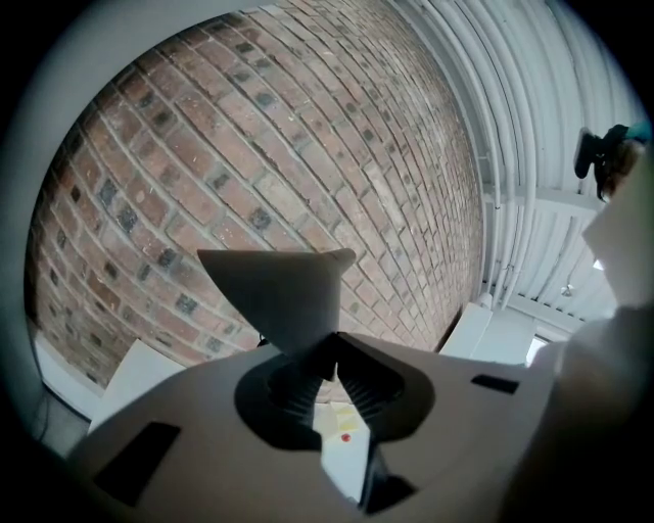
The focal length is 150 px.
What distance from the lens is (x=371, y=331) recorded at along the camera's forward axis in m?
0.541

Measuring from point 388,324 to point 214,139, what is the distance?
2.526 feet

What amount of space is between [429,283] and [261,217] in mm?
787

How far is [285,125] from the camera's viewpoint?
24.1cm

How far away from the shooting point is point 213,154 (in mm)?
200

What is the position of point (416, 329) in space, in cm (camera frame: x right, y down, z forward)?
(50.5, 39.3, 76.9)

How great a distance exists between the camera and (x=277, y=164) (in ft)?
0.850

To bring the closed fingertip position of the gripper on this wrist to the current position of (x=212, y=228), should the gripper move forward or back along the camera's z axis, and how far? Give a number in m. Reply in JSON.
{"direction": "forward", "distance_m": 0.124}

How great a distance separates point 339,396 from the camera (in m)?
0.591

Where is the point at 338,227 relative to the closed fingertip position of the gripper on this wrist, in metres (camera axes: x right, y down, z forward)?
(0.017, -0.134, 0.249)

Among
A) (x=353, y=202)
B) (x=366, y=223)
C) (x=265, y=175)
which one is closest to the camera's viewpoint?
(x=265, y=175)

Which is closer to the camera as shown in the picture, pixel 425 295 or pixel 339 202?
pixel 339 202

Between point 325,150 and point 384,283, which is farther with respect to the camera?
point 384,283

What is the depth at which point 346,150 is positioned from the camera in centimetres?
31.6

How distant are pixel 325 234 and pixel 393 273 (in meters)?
0.305

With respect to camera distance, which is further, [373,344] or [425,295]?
[425,295]

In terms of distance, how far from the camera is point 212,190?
0.218 meters

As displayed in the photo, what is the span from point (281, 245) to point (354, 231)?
0.606 feet

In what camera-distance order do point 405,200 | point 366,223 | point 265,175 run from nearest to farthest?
point 265,175 < point 366,223 < point 405,200

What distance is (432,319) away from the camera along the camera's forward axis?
2.865ft

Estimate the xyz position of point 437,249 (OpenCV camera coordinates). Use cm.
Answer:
(52.8, -5.4, 64.9)

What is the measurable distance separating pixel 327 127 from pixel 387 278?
46.8 cm

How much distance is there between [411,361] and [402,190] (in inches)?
19.72

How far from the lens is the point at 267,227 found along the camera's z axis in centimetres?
28.3

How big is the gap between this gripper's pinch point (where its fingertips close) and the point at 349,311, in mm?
360

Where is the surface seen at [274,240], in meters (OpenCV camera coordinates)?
(-0.107, -0.041, 0.295)

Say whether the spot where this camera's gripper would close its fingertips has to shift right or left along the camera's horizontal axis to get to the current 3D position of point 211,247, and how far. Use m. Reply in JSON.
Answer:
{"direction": "left", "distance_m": 0.220}
